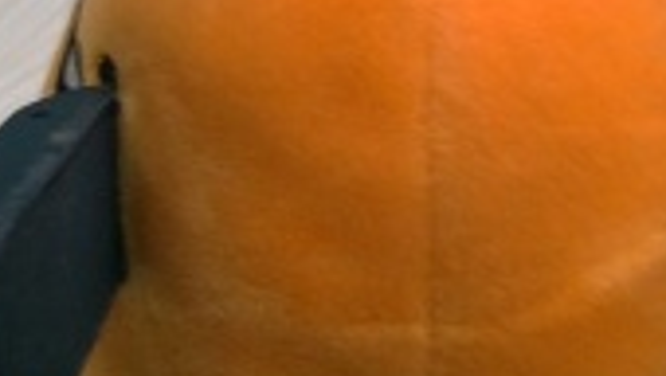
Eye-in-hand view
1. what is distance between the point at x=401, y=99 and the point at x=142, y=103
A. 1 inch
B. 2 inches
A
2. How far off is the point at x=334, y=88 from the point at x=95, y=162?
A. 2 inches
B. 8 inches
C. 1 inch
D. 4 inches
C
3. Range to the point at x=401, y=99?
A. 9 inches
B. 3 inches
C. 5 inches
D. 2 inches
B
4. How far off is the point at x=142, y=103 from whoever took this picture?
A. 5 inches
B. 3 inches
B
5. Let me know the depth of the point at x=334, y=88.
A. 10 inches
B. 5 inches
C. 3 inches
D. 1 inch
C
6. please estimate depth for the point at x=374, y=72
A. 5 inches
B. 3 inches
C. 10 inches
B
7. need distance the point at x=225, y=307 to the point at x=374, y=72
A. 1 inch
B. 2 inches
A
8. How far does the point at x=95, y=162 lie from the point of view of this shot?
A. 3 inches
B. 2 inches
A
